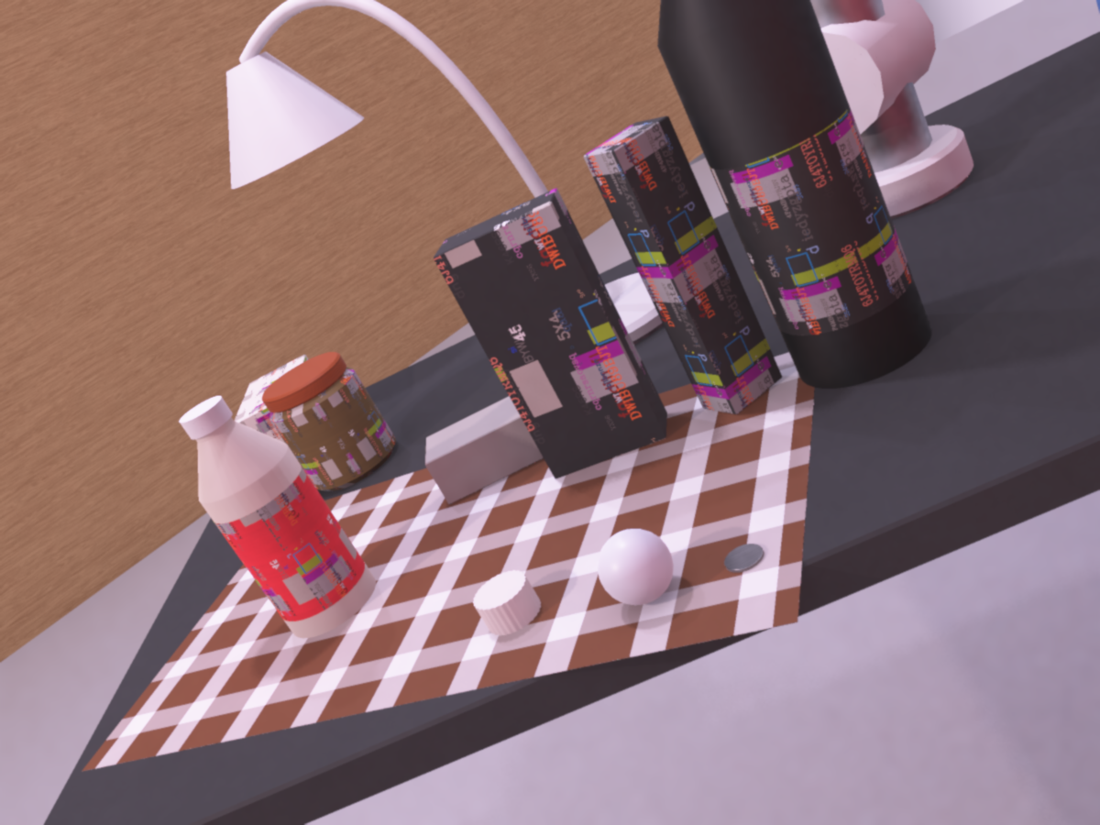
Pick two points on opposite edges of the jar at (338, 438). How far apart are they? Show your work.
True span ≈ 11.5 cm
Opposite edges: (294, 367), (363, 477)
Span in the image = √((363 − 294)² + (477 − 367)²) = 130 px
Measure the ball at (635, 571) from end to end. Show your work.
True span ≈ 3.8 cm
Opposite edges: (635, 529), (635, 604)
Span in the image = 604 − 529 = 75 px
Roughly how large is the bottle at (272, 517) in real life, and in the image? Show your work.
True span ≈ 17.0 cm
Opposite edges: (198, 405), (343, 623)
Span in the image = √((343 − 198)² + (623 − 405)²) = 262 px
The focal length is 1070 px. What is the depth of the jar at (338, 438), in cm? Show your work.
Distance = focal length × true span / span in the image = 1070 × 11.5 / 130 = 94.7 cm
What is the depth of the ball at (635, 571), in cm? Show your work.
Distance = focal length × true span / span in the image = 1070 × 3.8 / 75 = 54.2 cm
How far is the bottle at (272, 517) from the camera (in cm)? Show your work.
Distance = focal length × true span / span in the image = 1070 × 17.0 / 262 = 69.4 cm
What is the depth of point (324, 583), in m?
0.70
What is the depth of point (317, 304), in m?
4.17
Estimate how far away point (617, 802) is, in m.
1.71
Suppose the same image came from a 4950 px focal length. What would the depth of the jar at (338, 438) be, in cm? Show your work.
Distance = focal length × true span / span in the image = 4950 × 11.5 / 130 = 437.9 cm
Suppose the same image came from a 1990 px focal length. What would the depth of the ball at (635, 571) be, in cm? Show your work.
Distance = focal length × true span / span in the image = 1990 × 3.8 / 75 = 100.8 cm
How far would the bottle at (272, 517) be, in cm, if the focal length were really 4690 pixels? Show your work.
Distance = focal length × true span / span in the image = 4690 × 17.0 / 262 = 304.3 cm
